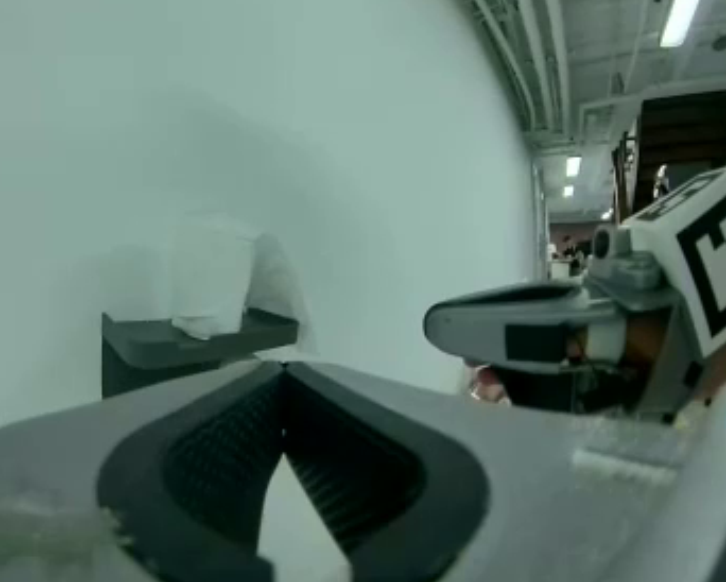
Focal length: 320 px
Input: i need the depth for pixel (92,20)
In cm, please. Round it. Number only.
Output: 14
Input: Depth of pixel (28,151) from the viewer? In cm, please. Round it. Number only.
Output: 14
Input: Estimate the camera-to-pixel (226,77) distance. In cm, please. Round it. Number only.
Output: 28
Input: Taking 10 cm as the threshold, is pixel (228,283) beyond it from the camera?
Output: yes
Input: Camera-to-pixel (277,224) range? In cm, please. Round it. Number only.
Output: 39
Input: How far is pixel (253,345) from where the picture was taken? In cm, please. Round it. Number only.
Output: 27
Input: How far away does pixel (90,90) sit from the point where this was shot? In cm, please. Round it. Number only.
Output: 16
